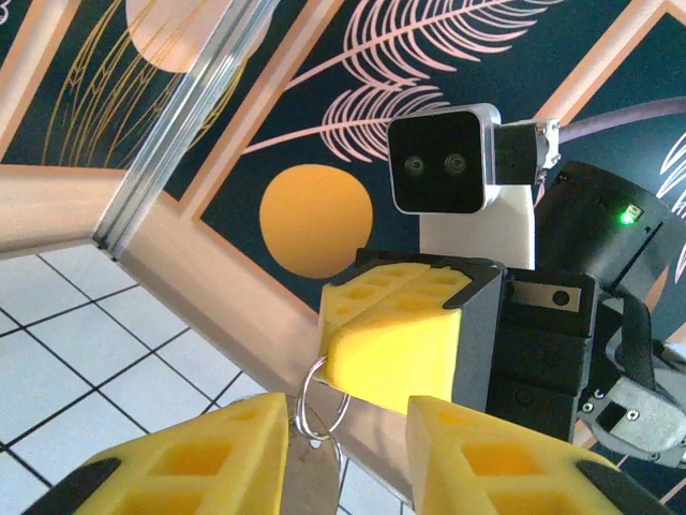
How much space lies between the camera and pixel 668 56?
1.761 ft

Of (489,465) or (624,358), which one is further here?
(624,358)

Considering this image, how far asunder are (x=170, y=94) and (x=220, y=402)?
43.9 centimetres

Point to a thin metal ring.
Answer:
(299, 413)

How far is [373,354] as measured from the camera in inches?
4.48

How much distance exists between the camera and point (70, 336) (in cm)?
47.1

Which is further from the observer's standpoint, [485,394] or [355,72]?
[355,72]

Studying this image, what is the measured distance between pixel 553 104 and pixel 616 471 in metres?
0.615

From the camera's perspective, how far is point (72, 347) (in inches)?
18.13

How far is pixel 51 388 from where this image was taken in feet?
1.335

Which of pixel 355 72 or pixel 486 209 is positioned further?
pixel 355 72

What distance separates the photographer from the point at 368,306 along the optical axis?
0.419ft

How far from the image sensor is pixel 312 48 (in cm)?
61.0

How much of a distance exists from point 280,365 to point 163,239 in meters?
0.286

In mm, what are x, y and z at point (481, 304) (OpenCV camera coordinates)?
(44, 14, 133)

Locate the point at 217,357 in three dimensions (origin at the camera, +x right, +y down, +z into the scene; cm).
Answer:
(-17.9, 14.1, 61.1)

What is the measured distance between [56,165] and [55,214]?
0.086 meters

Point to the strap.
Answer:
(311,477)

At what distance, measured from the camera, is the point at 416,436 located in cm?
8.5
